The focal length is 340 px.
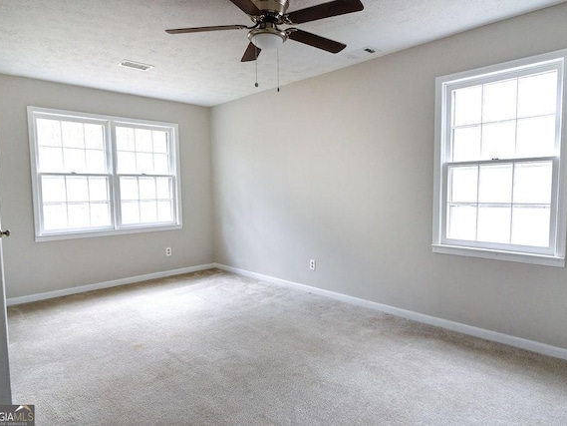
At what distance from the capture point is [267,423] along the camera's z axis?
1938mm

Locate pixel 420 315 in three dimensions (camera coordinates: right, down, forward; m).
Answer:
(1.37, 1.03, 3.34)

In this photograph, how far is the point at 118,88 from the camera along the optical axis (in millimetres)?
4577

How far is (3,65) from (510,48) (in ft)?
16.2

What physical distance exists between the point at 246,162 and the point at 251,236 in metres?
1.15

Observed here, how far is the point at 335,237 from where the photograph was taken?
4.05m

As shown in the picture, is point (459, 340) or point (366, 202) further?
point (366, 202)

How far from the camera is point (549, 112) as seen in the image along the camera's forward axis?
2.58 metres

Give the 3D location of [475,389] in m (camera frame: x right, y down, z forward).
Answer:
(1.28, 1.17, 2.21)

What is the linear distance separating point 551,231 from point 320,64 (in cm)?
270

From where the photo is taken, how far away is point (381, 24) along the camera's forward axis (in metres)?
2.77

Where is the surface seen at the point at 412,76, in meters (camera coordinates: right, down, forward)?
(1.26, -1.34, 3.28)

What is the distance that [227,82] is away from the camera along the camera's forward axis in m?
4.32

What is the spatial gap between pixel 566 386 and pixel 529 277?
800mm

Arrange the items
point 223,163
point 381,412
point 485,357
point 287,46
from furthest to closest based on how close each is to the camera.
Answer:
point 223,163
point 287,46
point 485,357
point 381,412

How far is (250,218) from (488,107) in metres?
3.40

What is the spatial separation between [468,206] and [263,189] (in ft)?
9.03

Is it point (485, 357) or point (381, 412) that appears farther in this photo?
point (485, 357)

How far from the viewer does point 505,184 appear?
2826mm

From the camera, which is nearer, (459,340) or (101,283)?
(459,340)

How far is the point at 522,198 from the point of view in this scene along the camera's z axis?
274cm

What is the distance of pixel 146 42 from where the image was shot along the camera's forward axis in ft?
10.1

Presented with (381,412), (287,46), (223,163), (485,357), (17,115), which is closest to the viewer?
(381,412)
